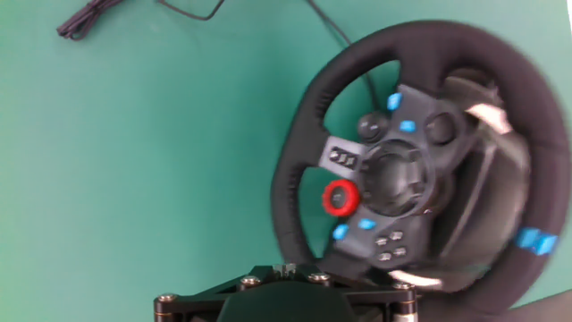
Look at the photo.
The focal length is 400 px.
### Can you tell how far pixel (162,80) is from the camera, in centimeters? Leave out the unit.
51.3

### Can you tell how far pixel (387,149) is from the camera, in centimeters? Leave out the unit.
36.3

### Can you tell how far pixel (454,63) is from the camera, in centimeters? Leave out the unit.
32.3

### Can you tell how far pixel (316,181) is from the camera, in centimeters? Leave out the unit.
53.2

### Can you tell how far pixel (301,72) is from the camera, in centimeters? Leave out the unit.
50.9

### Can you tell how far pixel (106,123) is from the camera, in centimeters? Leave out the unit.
52.2

